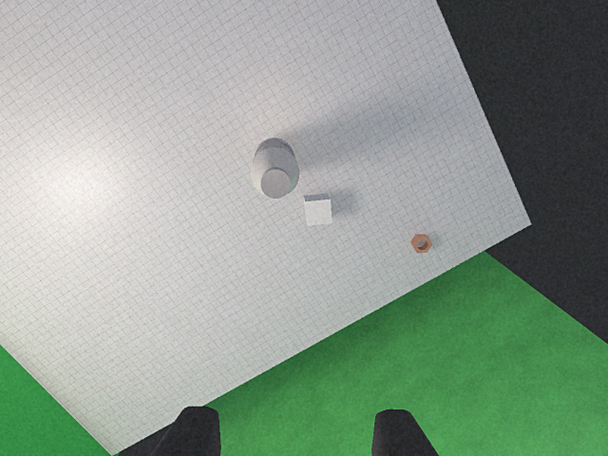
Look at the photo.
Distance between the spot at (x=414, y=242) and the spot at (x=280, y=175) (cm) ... 29.4 centimeters
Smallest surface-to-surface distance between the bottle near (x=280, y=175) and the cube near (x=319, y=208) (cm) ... 4.1 centimeters
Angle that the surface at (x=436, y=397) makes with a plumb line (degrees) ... 0 degrees
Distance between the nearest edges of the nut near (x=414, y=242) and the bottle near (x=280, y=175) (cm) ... 21.6 centimeters
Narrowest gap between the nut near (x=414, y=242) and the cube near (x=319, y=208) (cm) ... 13.4 centimeters
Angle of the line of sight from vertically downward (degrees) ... 18 degrees
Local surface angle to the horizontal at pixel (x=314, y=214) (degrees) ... 0 degrees
